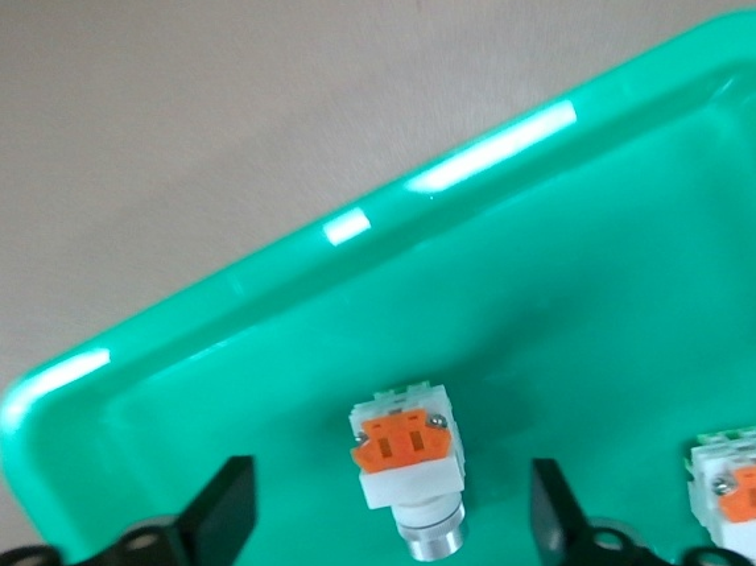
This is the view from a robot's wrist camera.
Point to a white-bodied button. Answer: [409, 466]
